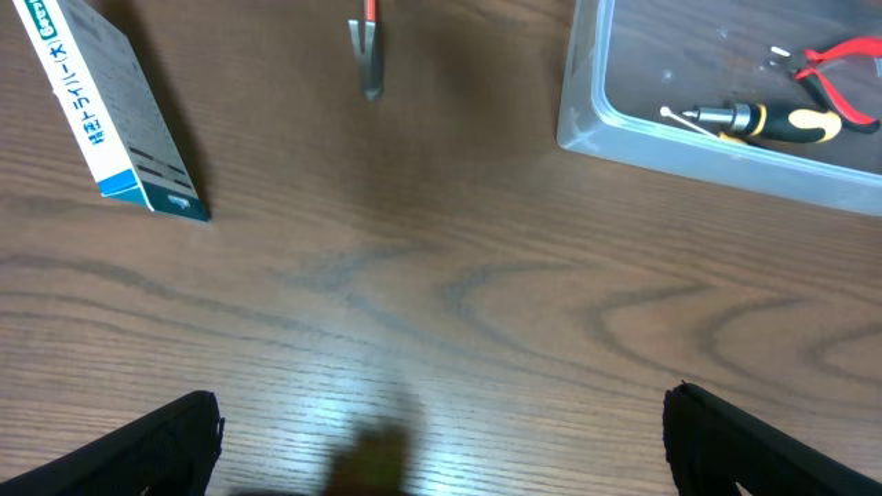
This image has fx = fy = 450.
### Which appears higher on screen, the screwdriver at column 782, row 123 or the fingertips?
the screwdriver at column 782, row 123

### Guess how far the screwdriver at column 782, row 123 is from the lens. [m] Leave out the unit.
0.347

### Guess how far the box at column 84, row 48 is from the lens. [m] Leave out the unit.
0.253

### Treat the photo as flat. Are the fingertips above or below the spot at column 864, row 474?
above

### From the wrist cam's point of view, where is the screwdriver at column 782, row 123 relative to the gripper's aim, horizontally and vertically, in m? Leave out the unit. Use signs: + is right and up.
(0.265, 0.008)

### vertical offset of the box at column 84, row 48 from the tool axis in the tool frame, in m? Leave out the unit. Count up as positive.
0.063

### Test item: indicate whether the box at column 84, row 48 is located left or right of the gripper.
left

